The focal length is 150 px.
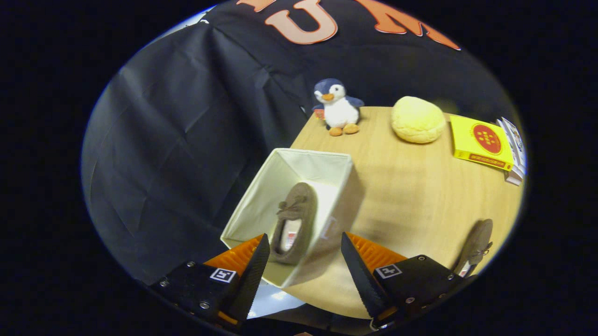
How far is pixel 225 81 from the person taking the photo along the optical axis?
2.062 ft

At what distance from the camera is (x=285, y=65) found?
633 millimetres

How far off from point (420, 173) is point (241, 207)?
0.446 m

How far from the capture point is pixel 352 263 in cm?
9.9

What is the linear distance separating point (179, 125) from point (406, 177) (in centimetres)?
97.1

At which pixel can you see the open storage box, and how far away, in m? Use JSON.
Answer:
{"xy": [262, 196], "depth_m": 0.346}

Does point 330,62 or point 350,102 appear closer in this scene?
point 350,102

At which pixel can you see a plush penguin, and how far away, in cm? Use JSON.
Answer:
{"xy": [337, 106], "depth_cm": 45.4}

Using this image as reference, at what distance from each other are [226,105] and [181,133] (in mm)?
302

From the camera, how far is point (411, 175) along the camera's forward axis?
327mm

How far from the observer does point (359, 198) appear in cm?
33.8

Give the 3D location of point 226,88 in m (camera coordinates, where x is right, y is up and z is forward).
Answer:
(-0.445, 0.561, 0.659)

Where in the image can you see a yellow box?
[481,142]

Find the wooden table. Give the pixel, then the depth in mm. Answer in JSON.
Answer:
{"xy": [411, 186], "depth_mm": 314}

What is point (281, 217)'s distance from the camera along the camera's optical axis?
372 mm

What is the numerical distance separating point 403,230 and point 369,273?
27.6cm

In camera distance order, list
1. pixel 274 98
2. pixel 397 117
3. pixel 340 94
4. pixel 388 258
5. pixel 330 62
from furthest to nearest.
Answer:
pixel 274 98 > pixel 330 62 > pixel 340 94 > pixel 397 117 > pixel 388 258

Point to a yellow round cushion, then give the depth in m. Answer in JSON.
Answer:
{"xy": [417, 119], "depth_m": 0.292}

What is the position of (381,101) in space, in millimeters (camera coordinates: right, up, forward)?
(350, 382, 559)

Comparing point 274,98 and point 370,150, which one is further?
point 274,98

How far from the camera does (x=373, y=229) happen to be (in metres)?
0.306

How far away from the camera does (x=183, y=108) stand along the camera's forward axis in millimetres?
533
